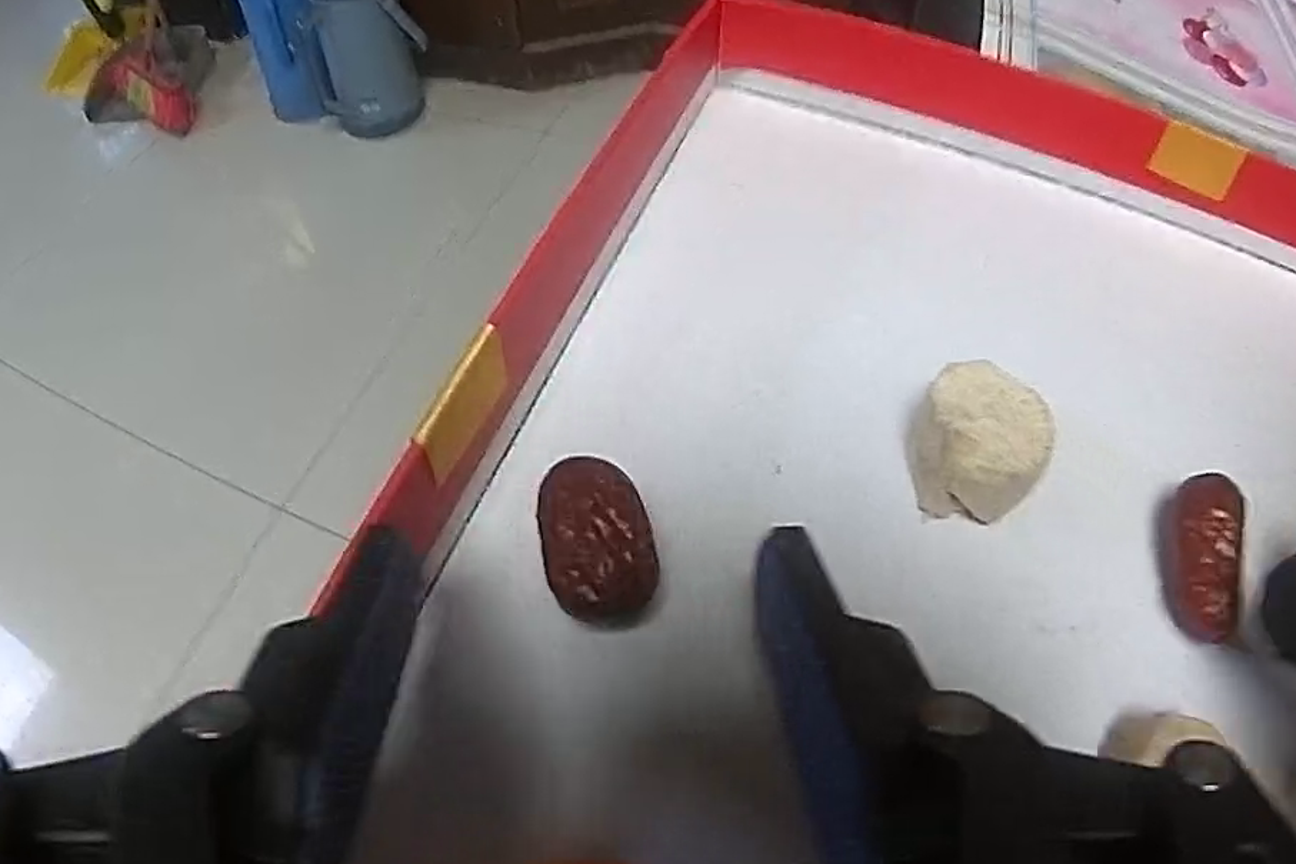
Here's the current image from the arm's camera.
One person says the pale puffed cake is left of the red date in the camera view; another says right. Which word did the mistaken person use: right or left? left
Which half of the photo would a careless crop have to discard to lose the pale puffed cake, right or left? right
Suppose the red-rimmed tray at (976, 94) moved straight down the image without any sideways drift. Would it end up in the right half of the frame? yes
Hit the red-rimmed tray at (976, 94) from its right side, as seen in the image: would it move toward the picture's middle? yes
